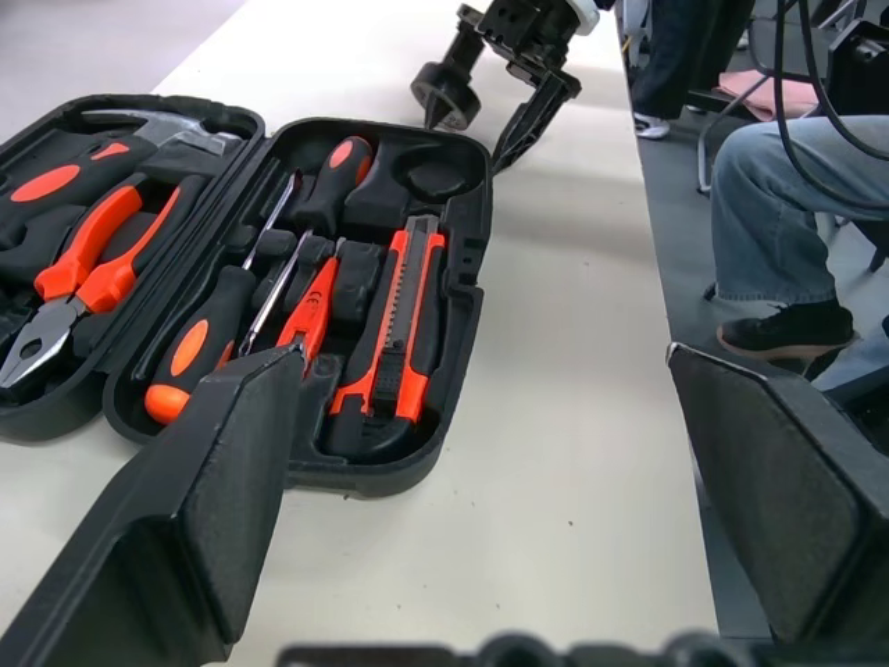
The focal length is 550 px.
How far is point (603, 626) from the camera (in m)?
0.19
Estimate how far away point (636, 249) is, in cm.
32.6
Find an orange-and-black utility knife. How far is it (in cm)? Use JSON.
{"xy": [378, 402], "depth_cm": 22.5}
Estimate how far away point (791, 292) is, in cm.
90.2
